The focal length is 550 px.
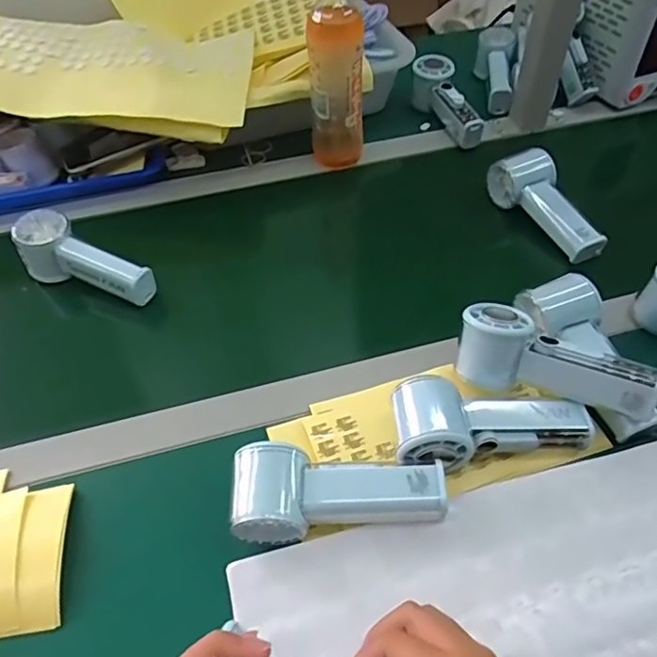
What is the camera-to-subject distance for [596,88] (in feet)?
2.447

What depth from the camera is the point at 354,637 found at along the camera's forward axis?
35.8 cm

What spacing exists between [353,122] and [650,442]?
468 mm

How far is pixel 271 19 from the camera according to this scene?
29.50 inches

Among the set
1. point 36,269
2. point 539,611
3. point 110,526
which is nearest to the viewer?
point 539,611

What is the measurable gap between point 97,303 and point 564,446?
48.4cm

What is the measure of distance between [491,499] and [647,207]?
21.06 inches

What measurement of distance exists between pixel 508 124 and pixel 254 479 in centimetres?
61.1

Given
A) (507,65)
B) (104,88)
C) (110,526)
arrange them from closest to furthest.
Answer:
1. (110,526)
2. (104,88)
3. (507,65)

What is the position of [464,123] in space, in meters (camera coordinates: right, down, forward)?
(0.176, -0.265, 0.711)

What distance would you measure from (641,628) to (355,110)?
1.870 ft

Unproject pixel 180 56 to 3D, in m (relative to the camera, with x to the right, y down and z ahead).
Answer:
(-0.184, -0.336, 0.681)

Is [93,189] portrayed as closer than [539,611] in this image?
No

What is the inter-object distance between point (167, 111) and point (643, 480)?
59.0 cm

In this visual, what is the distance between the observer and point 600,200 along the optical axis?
86.2 cm

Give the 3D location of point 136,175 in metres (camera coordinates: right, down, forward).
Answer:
(-0.244, -0.195, 0.700)

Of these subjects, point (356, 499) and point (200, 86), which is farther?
point (200, 86)

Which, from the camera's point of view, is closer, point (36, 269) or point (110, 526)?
point (110, 526)

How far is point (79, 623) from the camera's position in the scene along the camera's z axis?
0.382m

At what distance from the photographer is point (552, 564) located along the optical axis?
0.371 meters

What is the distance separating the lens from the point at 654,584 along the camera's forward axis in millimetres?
372

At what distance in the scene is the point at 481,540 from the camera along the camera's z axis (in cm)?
38.3

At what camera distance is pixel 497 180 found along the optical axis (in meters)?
0.641
